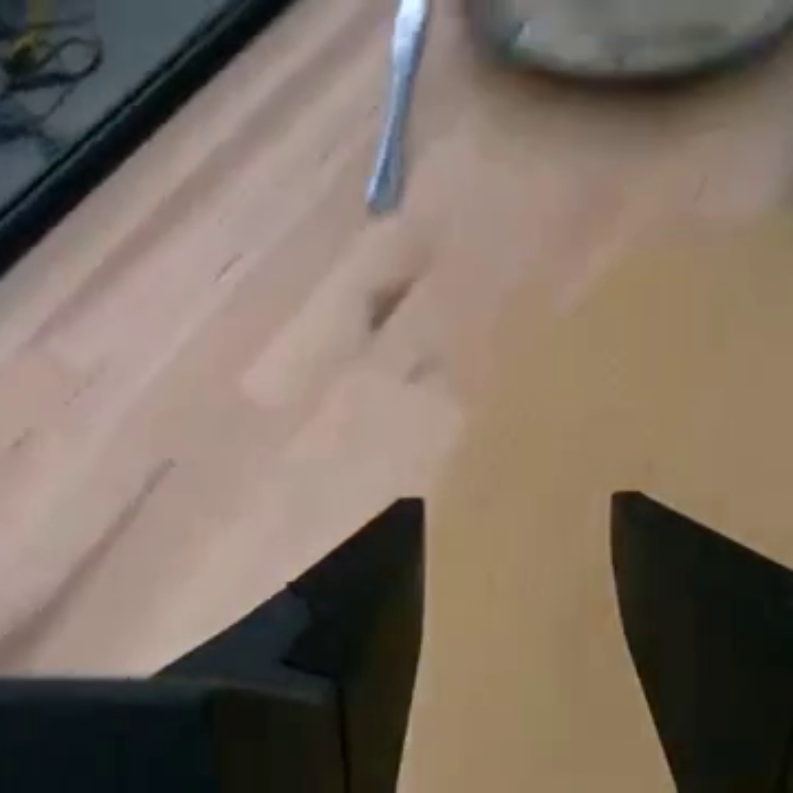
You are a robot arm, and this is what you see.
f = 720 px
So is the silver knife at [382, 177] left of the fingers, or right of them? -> Left, that's it.
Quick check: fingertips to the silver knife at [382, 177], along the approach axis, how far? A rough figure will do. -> The silver knife at [382, 177]: 32 cm.
